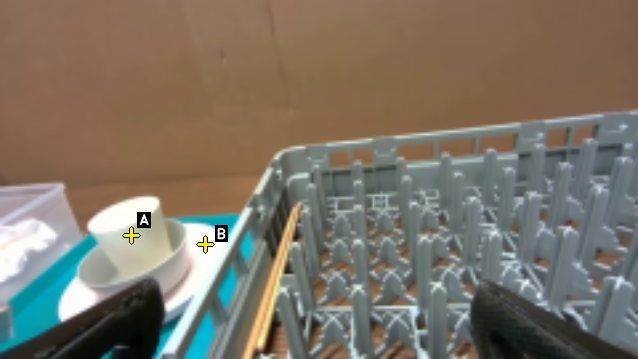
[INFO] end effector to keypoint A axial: 8.6 inches
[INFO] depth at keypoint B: 16.6 inches
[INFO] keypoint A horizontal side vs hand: left
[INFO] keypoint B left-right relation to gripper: left
